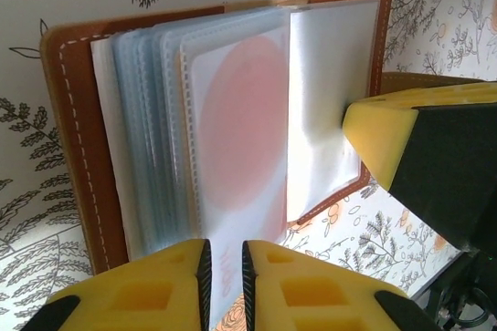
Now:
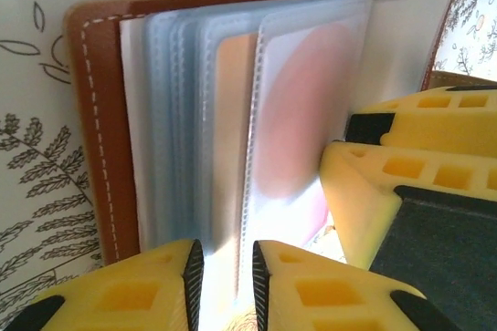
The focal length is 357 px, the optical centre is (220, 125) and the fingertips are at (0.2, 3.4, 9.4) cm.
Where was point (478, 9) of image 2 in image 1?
[437, 18]
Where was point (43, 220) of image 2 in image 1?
[48, 190]
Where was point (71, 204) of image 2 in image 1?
[70, 179]
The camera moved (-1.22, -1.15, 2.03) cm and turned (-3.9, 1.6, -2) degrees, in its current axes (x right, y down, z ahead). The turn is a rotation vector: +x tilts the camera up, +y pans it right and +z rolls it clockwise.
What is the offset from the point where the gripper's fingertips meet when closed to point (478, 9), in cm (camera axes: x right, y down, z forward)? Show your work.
Same point in image 1: (437, 18)
Lens distortion: small
With the camera's turn undone = (437, 18) rotated by (3.9, -1.6, 2) degrees = (432, 1)
Disparity in x = 432 - 478 = -46 px
Pixels from centre = 432 - 220 = 212 px
Depth = (focal length · move right - pixels from centre · move ahead) / disparity = (357 · (-1.22) - 212 · 2.03) / (-46) = (-435.54 - 430.36) / (-46) = -865.9 / (-46) = 18.8 cm
Right of the camera ≈ 13.8 cm
Down from the camera ≈ -6.2 cm
From the fingertips = (right, down, depth) - fingertips = (13.8, -6.2, 18.8) - (0.2, 3.4, 9.4) = (13.6, -9.6, 9.4) cm
Between the fingers? no
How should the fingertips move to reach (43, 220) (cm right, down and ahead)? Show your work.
Same point in image 1: (48, 190)
Lens distortion: small
With the camera's turn undone = (48, 190) rotated by (3.9, -1.6, 2) degrees = (35, 160)
Disparity in y = 160 - 220 = -60 px
Pixels from centre = 160 - 125 = 35 px
Depth = (focal length · move down - pixels from centre · move ahead) / disparity = (357 · (-1.15) - 35 · 2.03) / (-60) = (-410.55 - 71.05) / (-60) = -481.6 / (-60) = 8.0 cm
Right of the camera = (x - centre x) · depth / focal length = (43 - 220) · 8.0 / 357 = -4.0 cm
Down from the camera = (y - centre y) · depth / focal length = (220 - 125) · 8.0 / 357 = 2.1 cm
From the fingertips = (right, down, depth) - fingertips = (-4.0, 2.1, 8.0) - (0.2, 3.4, 9.4) = (-4.2, -1.3, -1.4) cm
Between the fingers? no
